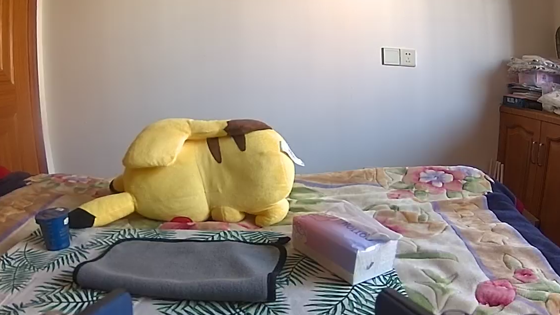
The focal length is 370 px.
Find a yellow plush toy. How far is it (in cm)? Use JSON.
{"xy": [194, 169], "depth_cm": 77.6}
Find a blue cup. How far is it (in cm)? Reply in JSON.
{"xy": [53, 221], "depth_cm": 59.0}
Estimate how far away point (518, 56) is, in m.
1.455
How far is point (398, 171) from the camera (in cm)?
102.3
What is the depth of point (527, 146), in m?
1.332
